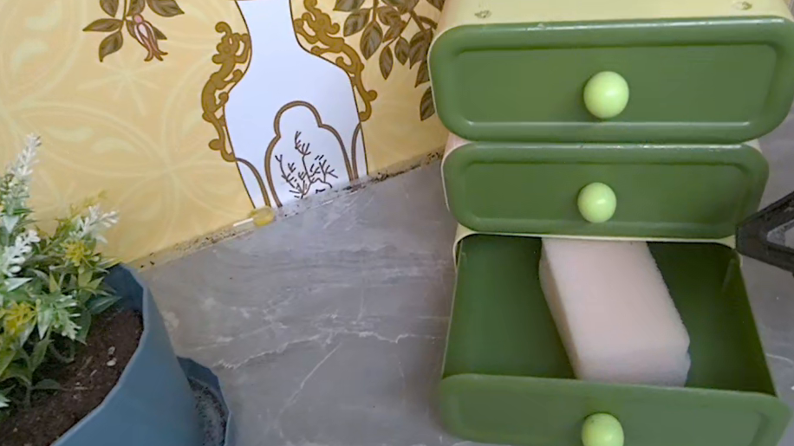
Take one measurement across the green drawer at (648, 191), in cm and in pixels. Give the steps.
Physical span: about 18.0 cm
Edges: (445, 190), (761, 193)
Span in pixels = sqrt((761 - 445)^2 + (193 - 190)^2) = 316 px
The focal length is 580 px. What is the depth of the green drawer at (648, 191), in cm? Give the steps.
Distance = focal length * physical span / span in pixels = 580 * 18.0 / 316 = 33.0 cm
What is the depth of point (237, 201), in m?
0.580
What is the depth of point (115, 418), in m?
0.291
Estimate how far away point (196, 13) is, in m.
0.479
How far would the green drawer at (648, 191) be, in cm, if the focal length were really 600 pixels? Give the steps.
Distance = focal length * physical span / span in pixels = 600 * 18.0 / 316 = 34.2 cm
